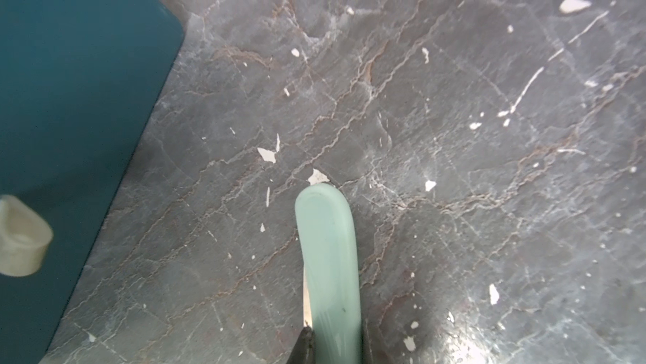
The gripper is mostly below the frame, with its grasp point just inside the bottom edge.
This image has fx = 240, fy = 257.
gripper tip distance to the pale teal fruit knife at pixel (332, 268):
1.2 in
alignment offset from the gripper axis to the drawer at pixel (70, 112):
left by 4.0 in and up by 3.0 in
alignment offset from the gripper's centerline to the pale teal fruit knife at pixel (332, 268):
left by 0.1 in and up by 1.1 in
